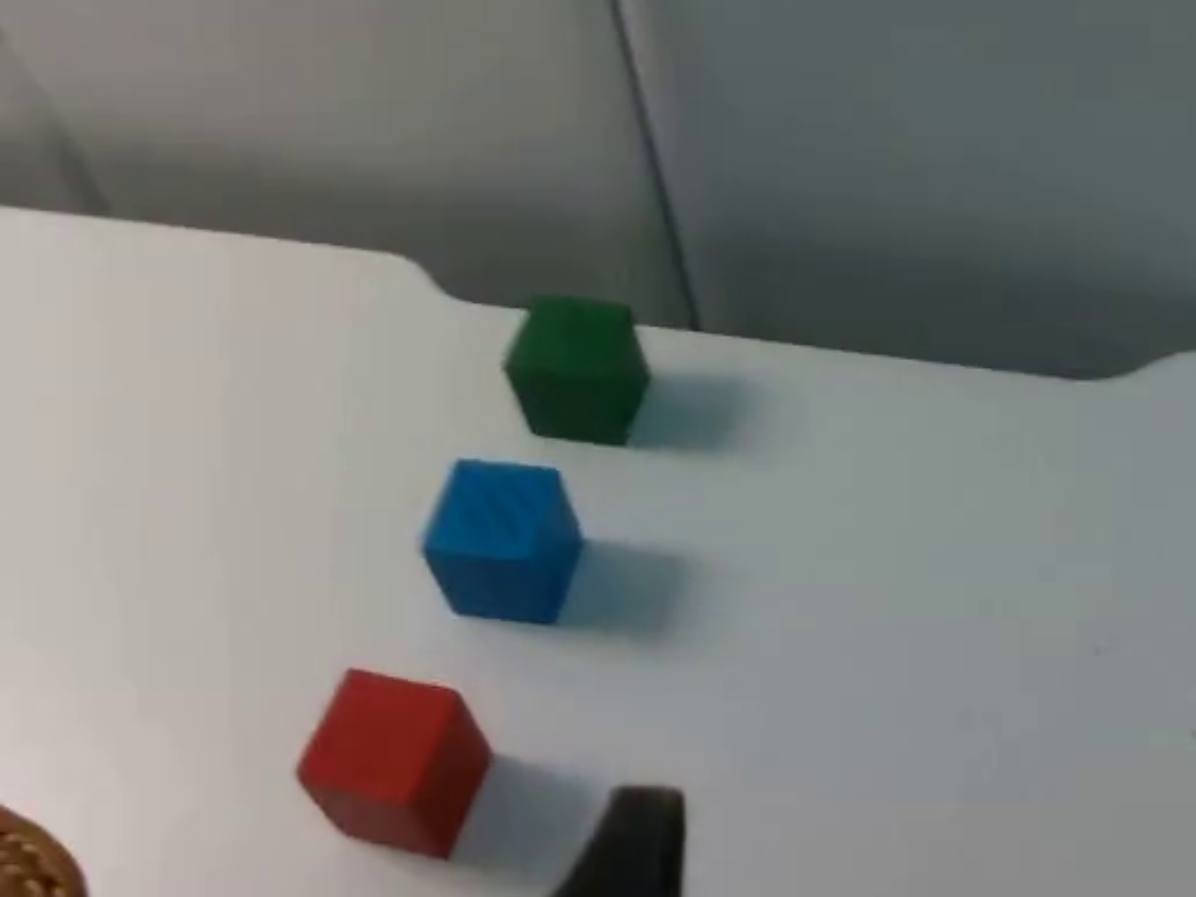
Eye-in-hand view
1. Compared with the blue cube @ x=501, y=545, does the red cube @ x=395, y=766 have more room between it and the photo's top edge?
yes
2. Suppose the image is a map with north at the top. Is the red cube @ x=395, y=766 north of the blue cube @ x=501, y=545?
no
